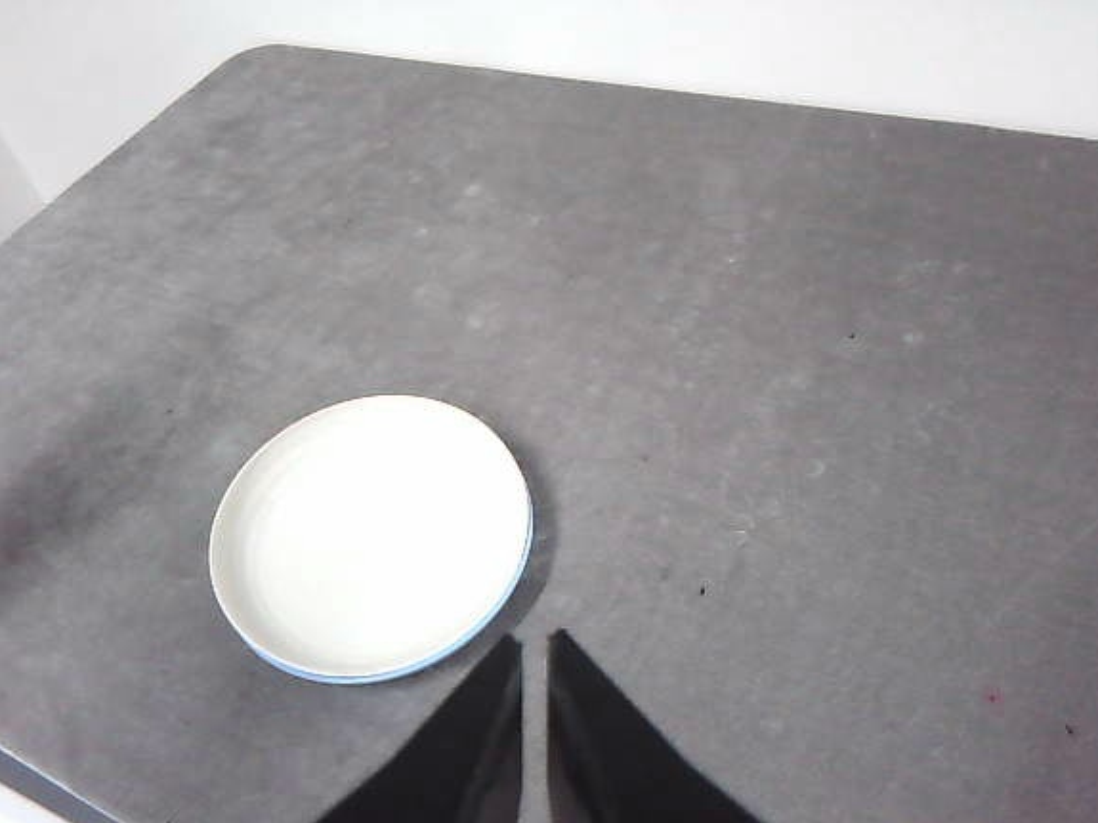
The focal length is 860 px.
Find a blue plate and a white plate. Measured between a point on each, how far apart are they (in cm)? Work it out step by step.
Blue plate: pixel (520, 558), depth ~ 52.6 cm
White plate: pixel (369, 537), depth ~ 55.5 cm
Gap in the image plane ~ 9.8 cm
Depth gap = 55.5 - 52.6 = 2.9 cm
Straight-line distance = sqrt(gap in the image plane**2 + depth gap**2) = sqrt(9.8**2 + 2.9**2) = 10.2 cm
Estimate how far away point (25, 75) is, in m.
1.282
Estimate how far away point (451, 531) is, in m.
0.548
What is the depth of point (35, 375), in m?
0.715
